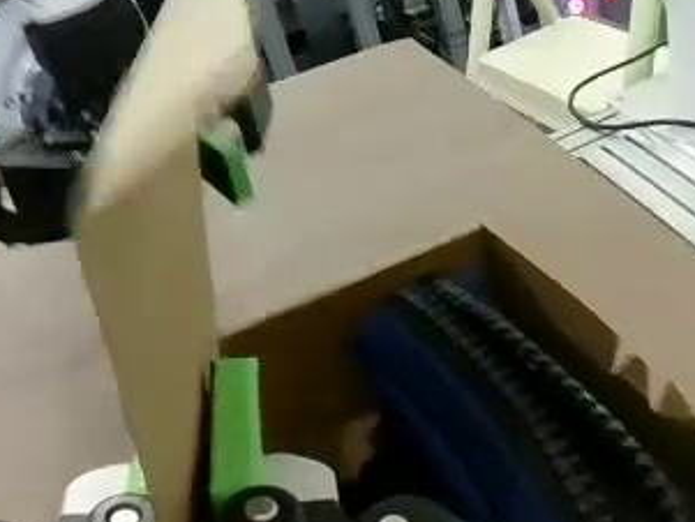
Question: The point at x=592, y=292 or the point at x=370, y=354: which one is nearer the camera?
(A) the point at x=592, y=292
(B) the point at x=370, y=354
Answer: B

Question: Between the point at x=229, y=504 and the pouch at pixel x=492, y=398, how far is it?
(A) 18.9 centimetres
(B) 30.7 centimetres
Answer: A

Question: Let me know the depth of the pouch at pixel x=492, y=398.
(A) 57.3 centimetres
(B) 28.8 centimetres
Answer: B

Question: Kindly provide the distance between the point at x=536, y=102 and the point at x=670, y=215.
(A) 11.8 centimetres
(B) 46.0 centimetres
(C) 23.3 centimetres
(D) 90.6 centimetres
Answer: B

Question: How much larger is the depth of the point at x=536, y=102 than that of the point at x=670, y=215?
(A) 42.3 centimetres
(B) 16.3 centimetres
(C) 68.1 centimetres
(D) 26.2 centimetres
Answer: A

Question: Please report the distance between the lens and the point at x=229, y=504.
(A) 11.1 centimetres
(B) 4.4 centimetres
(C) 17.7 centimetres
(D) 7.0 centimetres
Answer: A

